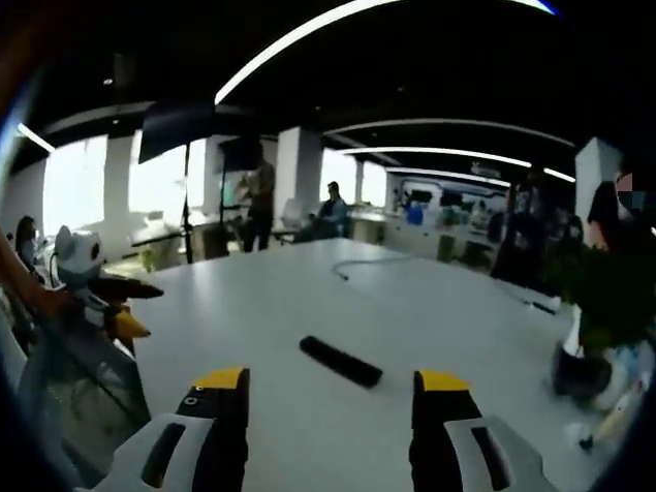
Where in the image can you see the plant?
(607, 299)

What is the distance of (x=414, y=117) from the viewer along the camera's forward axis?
3187 millimetres

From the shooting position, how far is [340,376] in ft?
0.94

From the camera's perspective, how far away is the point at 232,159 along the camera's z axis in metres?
1.76

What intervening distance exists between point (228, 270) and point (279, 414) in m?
0.57

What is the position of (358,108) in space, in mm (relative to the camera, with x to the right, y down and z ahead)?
(530, -2415, 3242)

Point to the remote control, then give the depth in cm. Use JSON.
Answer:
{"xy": [341, 361], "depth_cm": 30.7}

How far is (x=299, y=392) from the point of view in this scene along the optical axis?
0.25m

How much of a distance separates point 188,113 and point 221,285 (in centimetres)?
76.2

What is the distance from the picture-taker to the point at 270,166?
260.4cm

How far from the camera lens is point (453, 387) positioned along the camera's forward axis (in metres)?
0.07

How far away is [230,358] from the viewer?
0.30 m

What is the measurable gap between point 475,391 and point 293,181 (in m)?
4.22

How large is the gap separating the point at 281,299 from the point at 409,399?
378 millimetres

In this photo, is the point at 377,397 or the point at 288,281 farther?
the point at 288,281

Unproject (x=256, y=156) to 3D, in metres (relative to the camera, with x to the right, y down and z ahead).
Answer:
(-0.641, -0.824, 1.806)

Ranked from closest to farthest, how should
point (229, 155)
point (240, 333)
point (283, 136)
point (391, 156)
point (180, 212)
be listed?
1. point (240, 333)
2. point (180, 212)
3. point (229, 155)
4. point (283, 136)
5. point (391, 156)

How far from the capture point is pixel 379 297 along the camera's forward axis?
572mm

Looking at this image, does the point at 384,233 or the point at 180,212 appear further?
the point at 384,233
